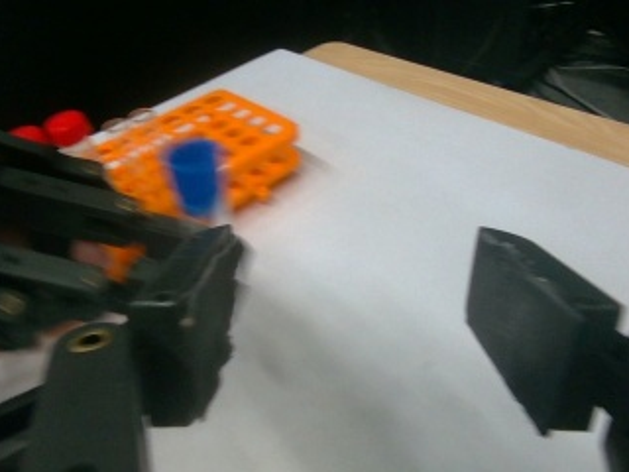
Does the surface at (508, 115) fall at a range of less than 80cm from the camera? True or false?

true

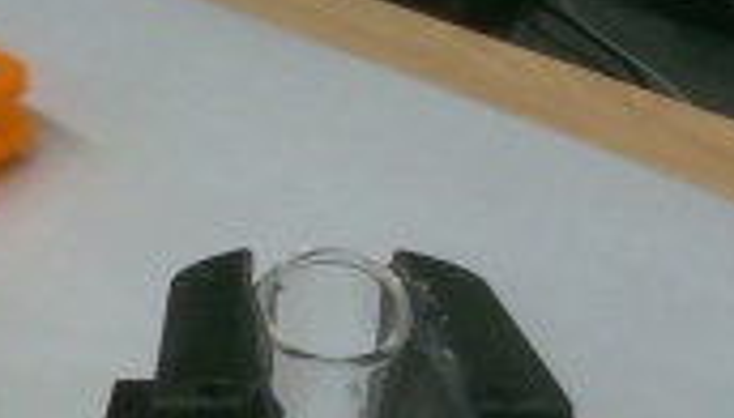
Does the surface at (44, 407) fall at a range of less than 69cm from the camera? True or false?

true

